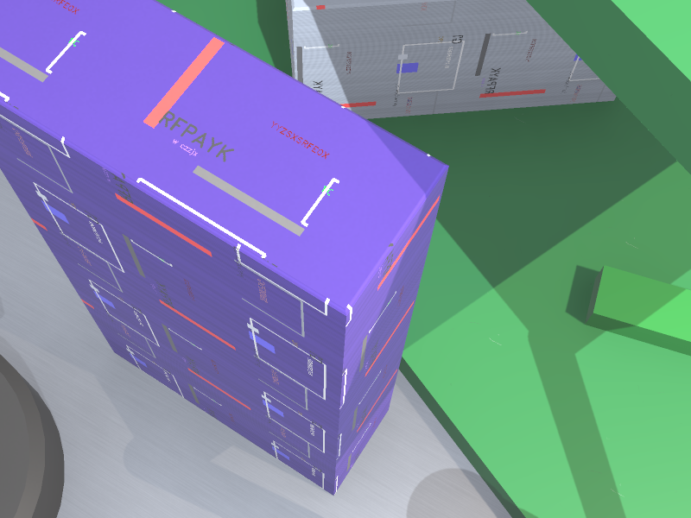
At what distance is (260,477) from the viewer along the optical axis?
358mm

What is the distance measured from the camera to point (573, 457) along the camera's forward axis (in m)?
0.347

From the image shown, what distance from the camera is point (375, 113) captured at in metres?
0.393

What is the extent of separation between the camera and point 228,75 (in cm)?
20.0

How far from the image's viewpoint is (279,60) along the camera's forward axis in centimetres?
40.7

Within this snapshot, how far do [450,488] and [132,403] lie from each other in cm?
11.8

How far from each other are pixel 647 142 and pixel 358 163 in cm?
23.5

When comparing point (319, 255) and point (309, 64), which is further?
point (309, 64)

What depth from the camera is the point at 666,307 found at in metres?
0.356

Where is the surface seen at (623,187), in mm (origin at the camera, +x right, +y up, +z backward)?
(107, 27, -388)

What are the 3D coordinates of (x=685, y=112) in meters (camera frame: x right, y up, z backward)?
(0.049, 0.021, -0.144)

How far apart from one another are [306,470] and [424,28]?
0.155 metres

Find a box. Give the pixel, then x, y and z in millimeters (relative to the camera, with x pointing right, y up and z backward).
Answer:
(219, 219), at (-23, 7, -188)

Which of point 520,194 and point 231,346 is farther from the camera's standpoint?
point 520,194

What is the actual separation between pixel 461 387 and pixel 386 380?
0.059 metres

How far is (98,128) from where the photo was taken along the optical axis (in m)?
0.195

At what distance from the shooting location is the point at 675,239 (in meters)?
0.380

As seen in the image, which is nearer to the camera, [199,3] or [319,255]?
[319,255]
